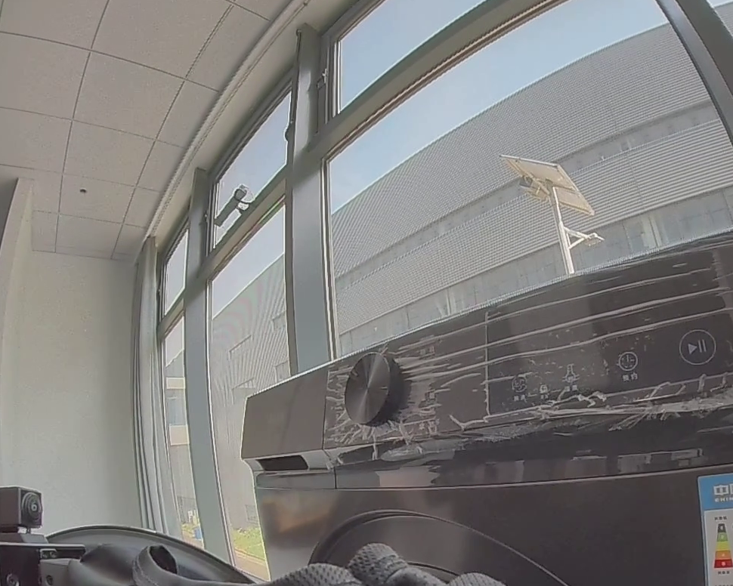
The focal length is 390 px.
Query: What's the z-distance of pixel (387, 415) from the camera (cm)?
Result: 29.6 cm.
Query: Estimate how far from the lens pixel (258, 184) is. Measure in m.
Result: 2.414 m.
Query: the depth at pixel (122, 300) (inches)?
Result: 151.5 in.
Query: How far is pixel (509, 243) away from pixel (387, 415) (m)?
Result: 0.841 m.
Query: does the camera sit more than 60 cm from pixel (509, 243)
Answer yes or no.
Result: Yes.
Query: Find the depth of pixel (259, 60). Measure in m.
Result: 2.316 m.
